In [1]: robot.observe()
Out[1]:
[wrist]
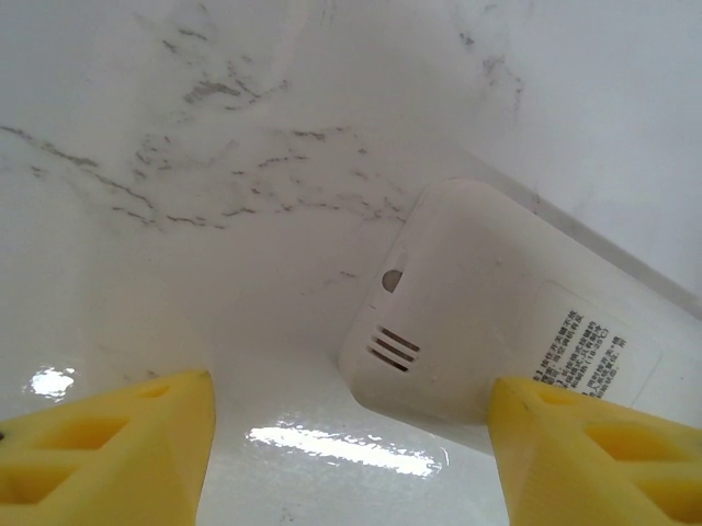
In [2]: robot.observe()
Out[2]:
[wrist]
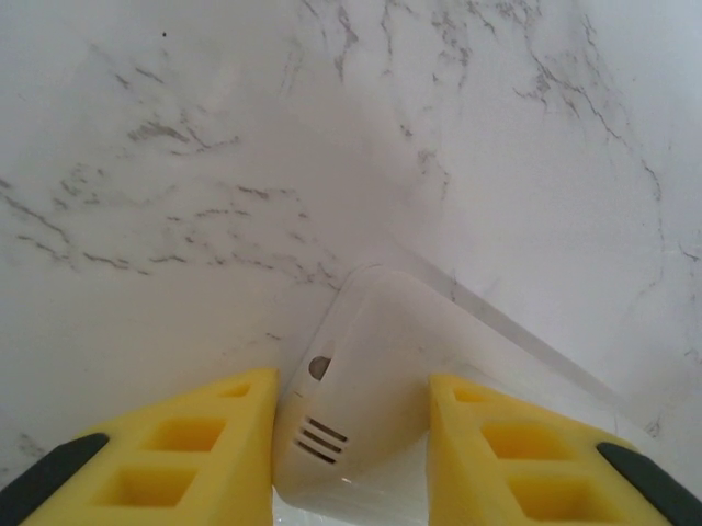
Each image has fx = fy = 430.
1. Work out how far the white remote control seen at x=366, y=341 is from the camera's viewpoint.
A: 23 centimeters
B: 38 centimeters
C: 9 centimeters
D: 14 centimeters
C: 9 centimeters
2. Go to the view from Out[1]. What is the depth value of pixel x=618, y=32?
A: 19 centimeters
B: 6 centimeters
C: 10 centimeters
C: 10 centimeters
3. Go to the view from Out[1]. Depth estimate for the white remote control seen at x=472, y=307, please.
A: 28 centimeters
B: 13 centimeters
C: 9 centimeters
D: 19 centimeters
C: 9 centimeters
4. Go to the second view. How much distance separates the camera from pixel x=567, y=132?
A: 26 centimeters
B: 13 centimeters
B: 13 centimeters
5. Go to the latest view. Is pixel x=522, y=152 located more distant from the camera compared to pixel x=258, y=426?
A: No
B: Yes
B: Yes
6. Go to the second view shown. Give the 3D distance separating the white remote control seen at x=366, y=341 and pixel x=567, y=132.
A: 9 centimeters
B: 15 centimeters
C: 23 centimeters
A: 9 centimeters
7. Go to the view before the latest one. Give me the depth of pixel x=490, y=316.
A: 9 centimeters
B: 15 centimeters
A: 9 centimeters
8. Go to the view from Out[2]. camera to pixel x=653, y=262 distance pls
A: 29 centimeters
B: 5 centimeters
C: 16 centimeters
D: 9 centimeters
C: 16 centimeters
